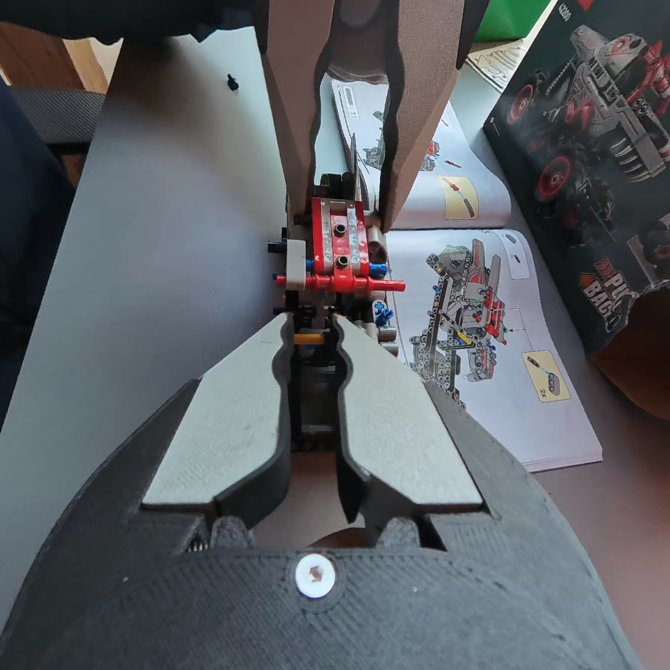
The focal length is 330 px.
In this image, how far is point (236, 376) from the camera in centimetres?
9.5

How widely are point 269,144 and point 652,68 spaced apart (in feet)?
0.857

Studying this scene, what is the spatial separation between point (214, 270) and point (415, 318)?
0.488 ft

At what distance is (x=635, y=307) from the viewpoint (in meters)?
0.266

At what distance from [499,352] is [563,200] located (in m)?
0.136

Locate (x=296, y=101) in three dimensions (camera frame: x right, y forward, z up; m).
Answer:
(-0.017, 0.136, 0.093)

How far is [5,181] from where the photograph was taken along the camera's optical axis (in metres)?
0.215

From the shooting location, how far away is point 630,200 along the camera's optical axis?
23.3 cm

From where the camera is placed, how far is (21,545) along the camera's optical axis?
146mm

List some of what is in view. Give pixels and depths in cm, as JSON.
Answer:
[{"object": "dark printed cardboard box", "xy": [610, 133], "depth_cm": 24.4}]

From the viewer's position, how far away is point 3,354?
209mm

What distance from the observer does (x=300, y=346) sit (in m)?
0.165

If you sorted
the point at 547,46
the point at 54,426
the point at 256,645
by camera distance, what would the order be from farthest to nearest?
1. the point at 547,46
2. the point at 54,426
3. the point at 256,645

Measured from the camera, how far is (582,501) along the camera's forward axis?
0.703 feet

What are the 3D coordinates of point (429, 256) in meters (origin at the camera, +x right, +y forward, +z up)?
(0.069, 0.258, 0.058)

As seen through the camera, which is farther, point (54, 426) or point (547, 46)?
point (547, 46)

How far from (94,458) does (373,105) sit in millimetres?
380

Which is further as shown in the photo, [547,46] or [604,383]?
[547,46]
